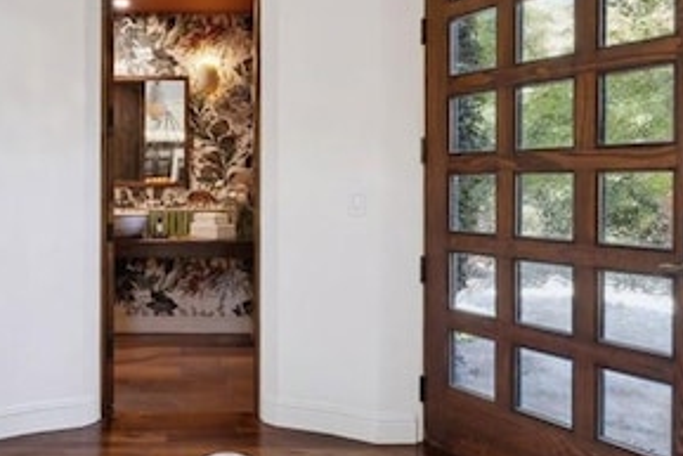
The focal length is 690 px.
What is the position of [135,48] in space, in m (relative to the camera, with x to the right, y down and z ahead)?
(-1.57, -1.38, 5.01)

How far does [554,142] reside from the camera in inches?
110

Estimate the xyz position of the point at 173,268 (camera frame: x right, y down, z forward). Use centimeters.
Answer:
(-132, 32, 524)

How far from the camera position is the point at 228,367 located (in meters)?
4.47

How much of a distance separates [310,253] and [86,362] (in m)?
1.23

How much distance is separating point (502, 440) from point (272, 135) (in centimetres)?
164

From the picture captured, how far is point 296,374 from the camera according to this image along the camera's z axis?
3.43 meters

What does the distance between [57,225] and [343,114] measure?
57.7 inches

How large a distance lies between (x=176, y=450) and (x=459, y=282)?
1442mm

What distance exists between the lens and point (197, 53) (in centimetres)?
510

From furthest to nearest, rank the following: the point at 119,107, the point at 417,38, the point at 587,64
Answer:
1. the point at 119,107
2. the point at 417,38
3. the point at 587,64

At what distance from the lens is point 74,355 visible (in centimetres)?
320

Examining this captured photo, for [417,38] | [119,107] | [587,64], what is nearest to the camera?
[587,64]

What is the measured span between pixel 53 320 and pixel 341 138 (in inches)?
64.4

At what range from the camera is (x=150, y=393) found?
3.79m

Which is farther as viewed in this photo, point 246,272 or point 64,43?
point 246,272

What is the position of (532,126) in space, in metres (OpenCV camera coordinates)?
(0.70, -0.40, 2.86)

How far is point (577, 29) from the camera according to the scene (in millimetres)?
2672

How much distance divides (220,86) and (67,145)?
85.7 inches

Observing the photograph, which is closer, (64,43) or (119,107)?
(64,43)

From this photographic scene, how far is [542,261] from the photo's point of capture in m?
2.84

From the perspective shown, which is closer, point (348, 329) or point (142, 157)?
point (348, 329)

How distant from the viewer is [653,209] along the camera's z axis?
2.51 metres
